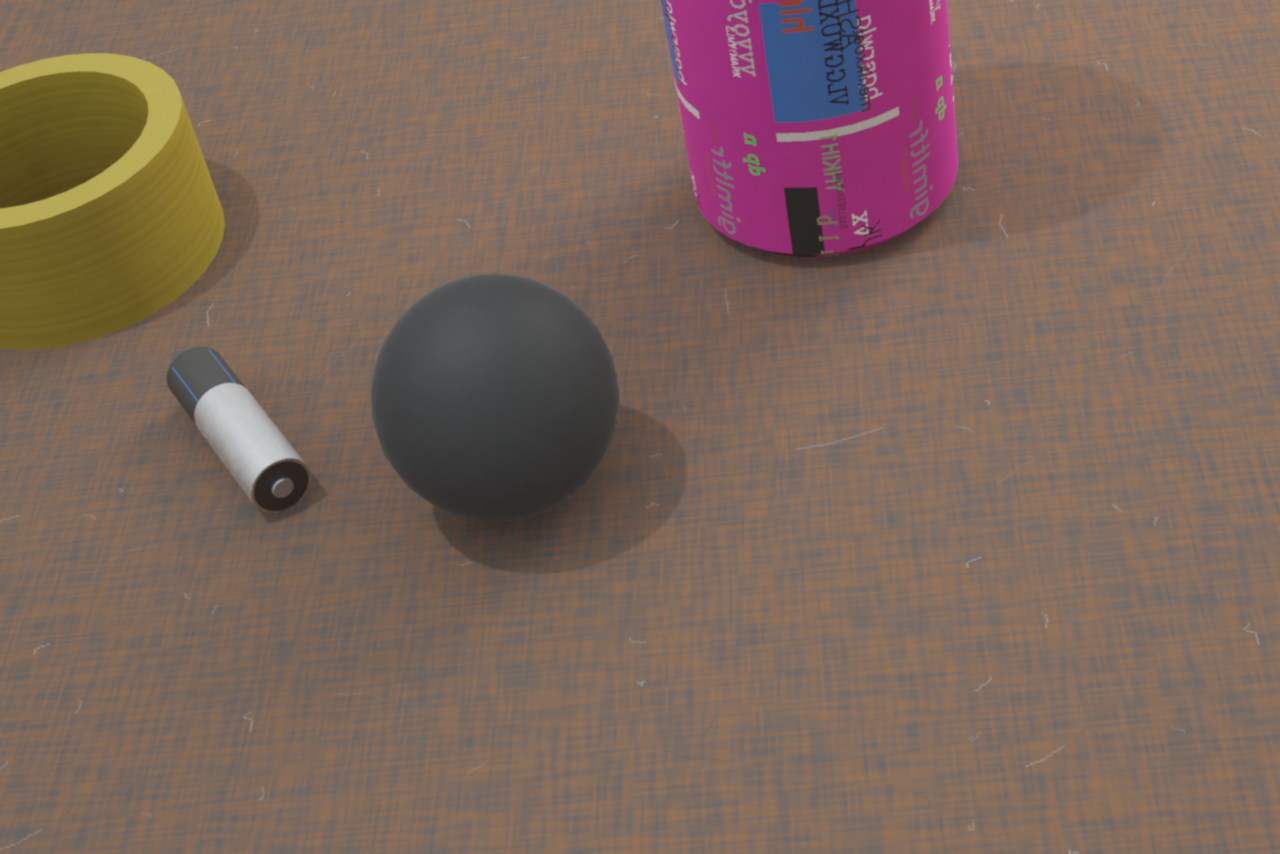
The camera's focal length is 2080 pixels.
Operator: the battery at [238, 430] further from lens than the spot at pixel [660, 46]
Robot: No
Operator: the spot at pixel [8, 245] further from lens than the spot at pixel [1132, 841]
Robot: Yes
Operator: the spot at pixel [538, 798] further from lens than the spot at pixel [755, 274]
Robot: No
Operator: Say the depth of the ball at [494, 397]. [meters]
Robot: Somewhere near 0.526 m.
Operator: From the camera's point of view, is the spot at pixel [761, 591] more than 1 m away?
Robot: No
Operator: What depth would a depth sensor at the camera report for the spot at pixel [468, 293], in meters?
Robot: Close to 0.541 m.
